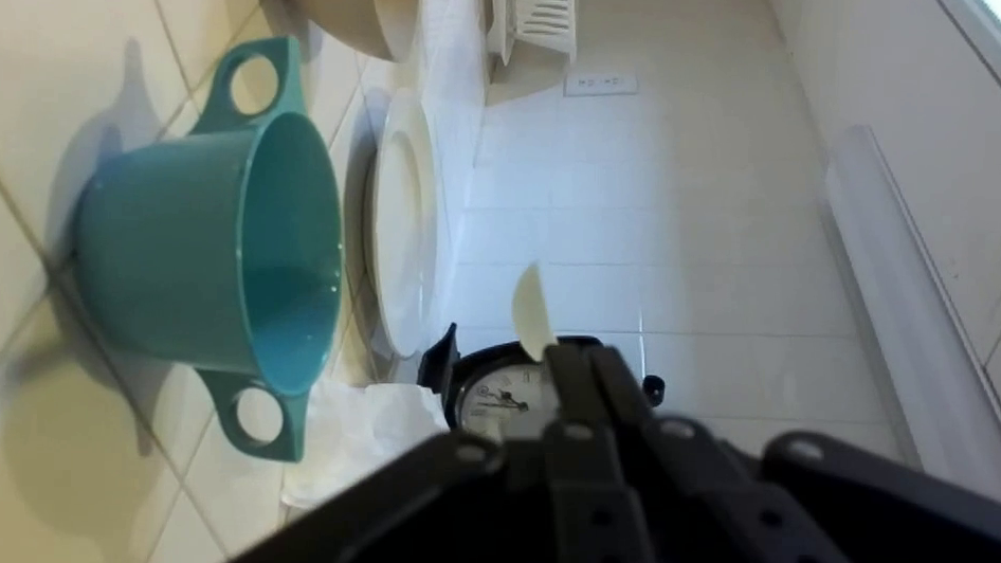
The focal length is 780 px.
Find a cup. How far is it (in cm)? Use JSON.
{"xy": [180, 257], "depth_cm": 22.4}
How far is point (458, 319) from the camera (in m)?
0.942
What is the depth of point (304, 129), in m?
0.268
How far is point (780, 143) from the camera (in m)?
1.116
